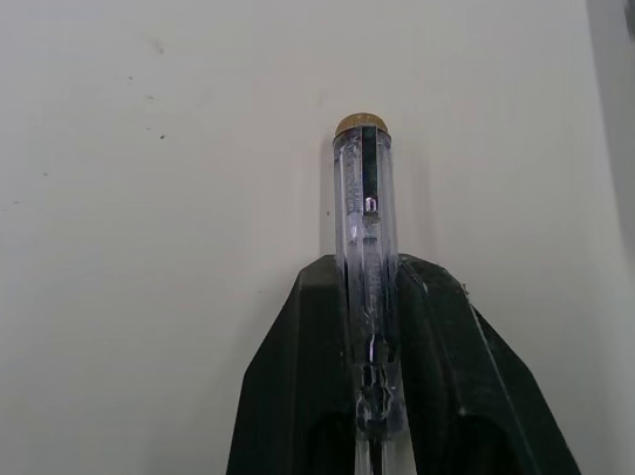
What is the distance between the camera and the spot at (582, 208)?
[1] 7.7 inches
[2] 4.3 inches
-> [2] 4.3 inches
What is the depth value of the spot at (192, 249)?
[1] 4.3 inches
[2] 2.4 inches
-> [1] 4.3 inches
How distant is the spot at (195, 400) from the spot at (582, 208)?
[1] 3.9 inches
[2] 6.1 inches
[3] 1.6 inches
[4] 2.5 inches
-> [1] 3.9 inches
